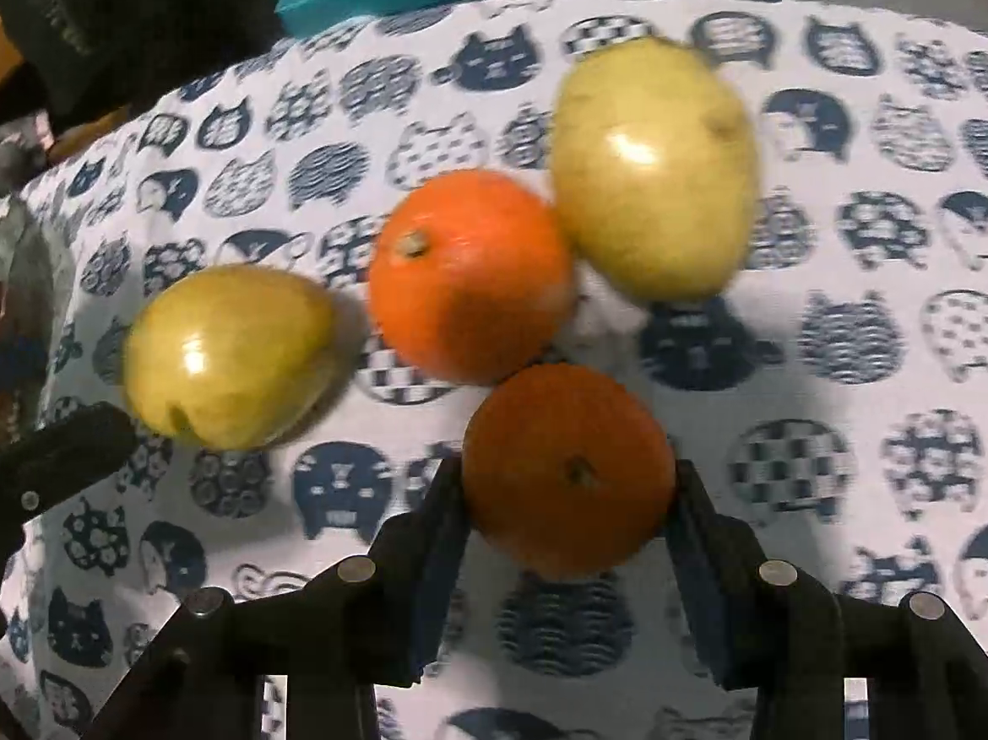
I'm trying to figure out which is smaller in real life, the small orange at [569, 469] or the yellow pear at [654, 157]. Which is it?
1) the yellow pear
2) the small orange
2) the small orange
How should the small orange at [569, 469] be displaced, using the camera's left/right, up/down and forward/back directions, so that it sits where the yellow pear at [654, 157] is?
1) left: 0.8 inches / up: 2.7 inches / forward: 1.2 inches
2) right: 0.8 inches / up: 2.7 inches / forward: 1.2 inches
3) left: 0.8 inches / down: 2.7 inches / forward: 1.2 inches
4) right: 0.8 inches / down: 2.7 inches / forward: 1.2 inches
2) right: 0.8 inches / up: 2.7 inches / forward: 1.2 inches
